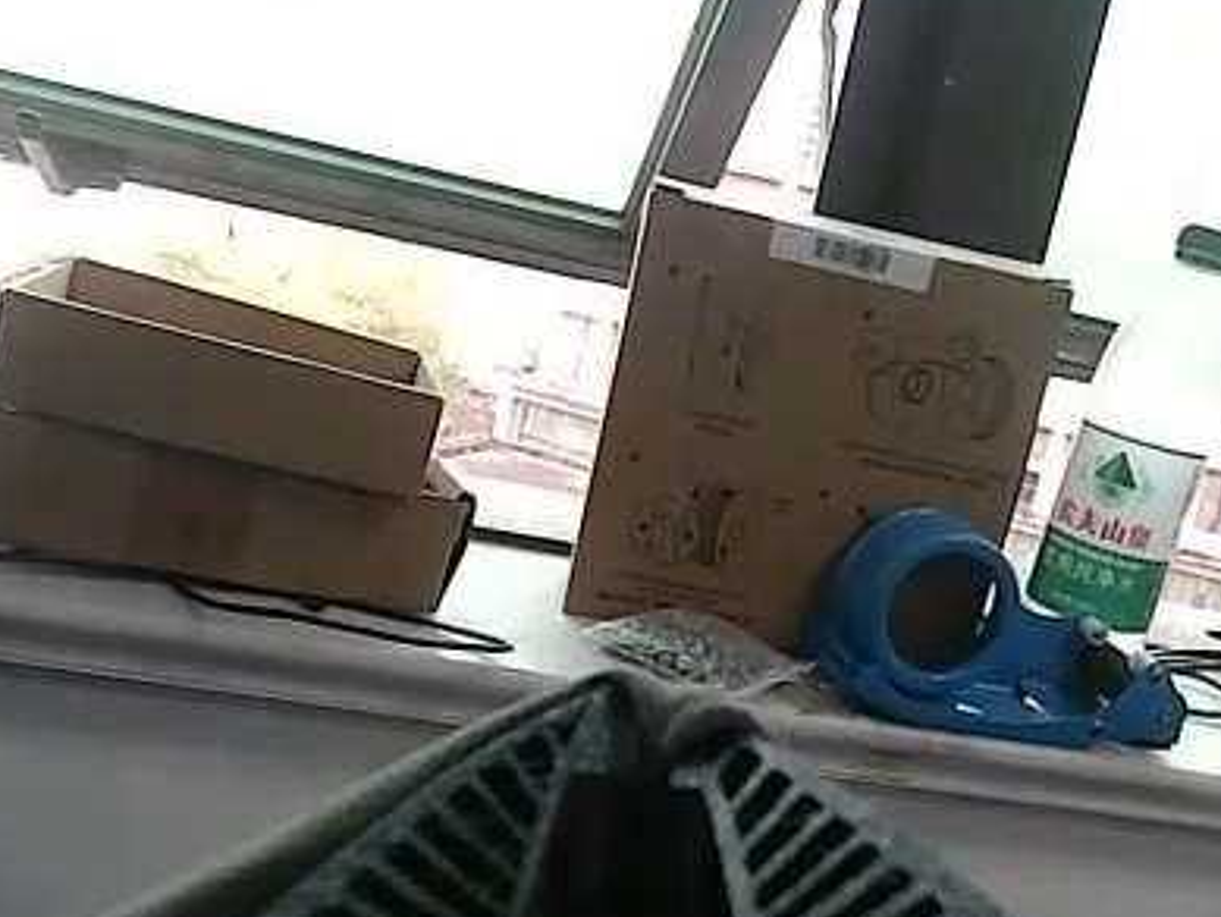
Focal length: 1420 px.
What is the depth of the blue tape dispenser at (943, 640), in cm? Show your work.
Actual size: about 13.7 cm
Edge pixels: (838, 558), (1078, 745)
Size in the image = sqrt((1078 - 838)^2 + (745 - 558)^2) = 304 px
Distance from the camera = focal length * actual size / size in the image = 1420 * 13.7 / 304 = 64.0 cm
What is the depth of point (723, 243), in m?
0.639
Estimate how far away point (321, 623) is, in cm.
56.4
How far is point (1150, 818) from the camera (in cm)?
65.2
